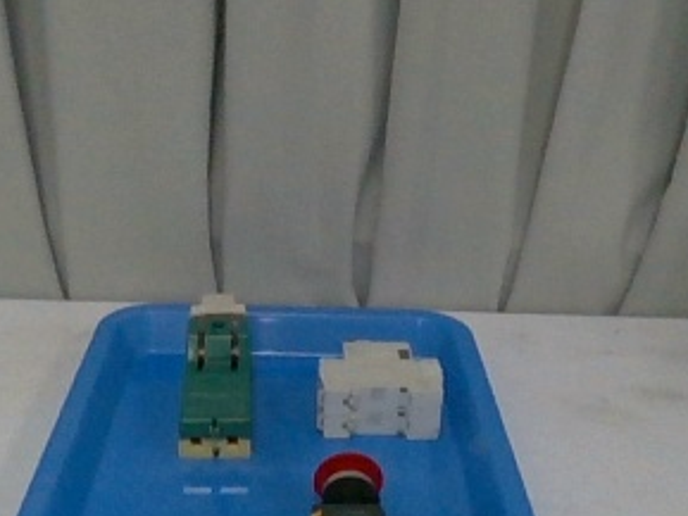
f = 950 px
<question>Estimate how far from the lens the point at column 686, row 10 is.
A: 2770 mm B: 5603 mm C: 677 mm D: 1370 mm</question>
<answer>C</answer>
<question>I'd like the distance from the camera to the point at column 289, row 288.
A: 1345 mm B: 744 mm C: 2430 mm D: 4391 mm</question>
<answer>B</answer>
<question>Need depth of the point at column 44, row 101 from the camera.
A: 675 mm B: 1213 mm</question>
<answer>A</answer>
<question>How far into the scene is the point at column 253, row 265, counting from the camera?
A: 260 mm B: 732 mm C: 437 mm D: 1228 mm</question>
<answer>B</answer>
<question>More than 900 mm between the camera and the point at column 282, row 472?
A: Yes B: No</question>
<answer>B</answer>
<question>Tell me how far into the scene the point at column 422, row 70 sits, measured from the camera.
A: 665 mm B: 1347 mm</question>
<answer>A</answer>
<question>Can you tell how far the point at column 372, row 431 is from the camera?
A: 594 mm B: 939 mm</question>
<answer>A</answer>
